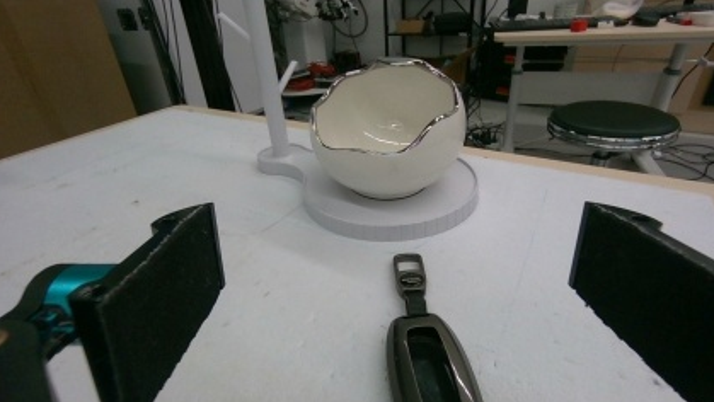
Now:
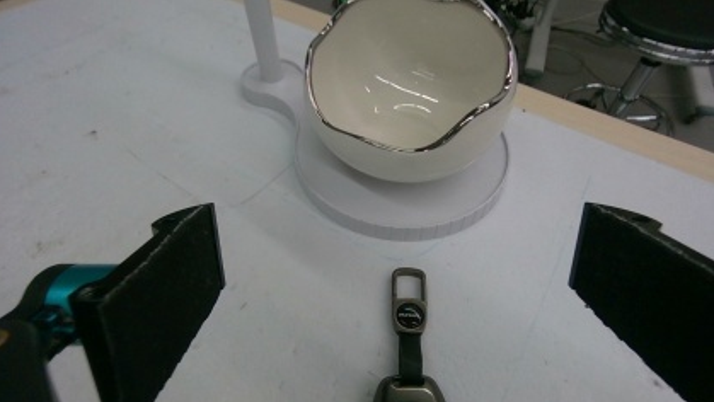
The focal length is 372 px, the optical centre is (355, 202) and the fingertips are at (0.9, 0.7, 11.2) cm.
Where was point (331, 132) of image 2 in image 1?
[333, 153]
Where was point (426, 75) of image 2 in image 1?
[397, 127]
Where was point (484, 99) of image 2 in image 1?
[439, 114]
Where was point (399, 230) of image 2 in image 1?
[395, 228]
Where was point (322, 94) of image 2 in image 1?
[324, 135]
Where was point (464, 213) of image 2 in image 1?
[447, 212]
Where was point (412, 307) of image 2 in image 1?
[413, 274]
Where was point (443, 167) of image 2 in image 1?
[422, 173]
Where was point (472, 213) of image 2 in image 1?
[454, 212]
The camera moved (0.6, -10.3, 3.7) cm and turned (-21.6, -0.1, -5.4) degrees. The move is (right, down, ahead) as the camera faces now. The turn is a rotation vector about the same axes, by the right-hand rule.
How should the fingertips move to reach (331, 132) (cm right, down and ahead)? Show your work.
Same point in image 1: (333, 153)
Lens distortion: small
With the camera's turn undone = (333, 153) rotated by (21.6, 0.1, 5.4) degrees = (343, -7)
Shift in y = -7 − 132 = -139 px
Pixels from centre = -7 − 202 = -209 px
Depth = (focal length × move down − pixels from centre × move ahead) / shift = (372 × (-10.3) − (-209) × 3.7) / (-139) = (-3831.6 − (-773.3)) / (-139) = -3058.3 / (-139) = 22.0 cm
Right of the camera = (x − centre x) × depth / focal length = (331 − 355) × 22.0 / 372 = -1.4 cm
Down from the camera = (y − centre y) × depth / focal length = (132 − 202) × 22.0 / 372 = -4.1 cm
From the fingertips = (right, down, depth) − fingertips = (-1.4, -4.1, 22.0) − (0.9, 0.7, 11.2) = (-2.3, -4.8, 10.8) cm
Is that point where the fingertips would close? no
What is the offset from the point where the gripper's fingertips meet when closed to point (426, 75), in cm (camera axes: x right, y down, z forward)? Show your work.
Same point in image 1: (397, 127)
Lens distortion: small
With the camera's turn undone = (397, 127) rotated by (21.6, 0.1, 5.4) degrees = (420, -34)
Shift in y = -34 − 75 = -109 px
Pixels from centre = -34 − 202 = -236 px
Depth = (focal length × move down − pixels from centre × move ahead) / shift = (372 × (-10.3) − (-236) × 3.7) / (-109) = (-3831.6 − (-873.2)) / (-109) = -2958.4 / (-109) = 27.1 cm
Right of the camera = (x − centre x) × depth / focal length = (426 − 355) × 27.1 / 372 = 5.2 cm
Down from the camera = (y − centre y) × depth / focal length = (75 − 202) × 27.1 / 372 = -9.3 cm
From the fingertips = (right, down, depth) − fingertips = (5.2, -9.3, 27.1) − (0.9, 0.7, 11.2) = (4.3, -10.0, 15.9) cm
Is that point where the fingertips would close? no
